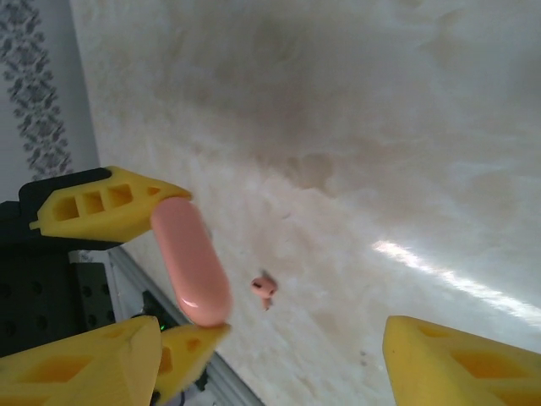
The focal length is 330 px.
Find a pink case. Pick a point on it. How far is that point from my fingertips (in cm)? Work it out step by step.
Where the fingertips would meet: pixel (272, 332), depth ≈ 9.3 cm
Pink case: pixel (189, 263), depth ≈ 13.4 cm
Ahead = object depth - fingertip depth = 13.4 - 9.3 = 4.1 cm
Right of the fingertips ≈ -3.3 cm
Down from the fingertips ≈ -1.2 cm
Straight-line distance = √(ahead² + right² + down²) = √(4.1² + (-3.3)² + (-1.2)²) = 5.4 cm
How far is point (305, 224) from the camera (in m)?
0.24
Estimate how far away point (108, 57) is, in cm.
44.8
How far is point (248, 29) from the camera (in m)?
0.23
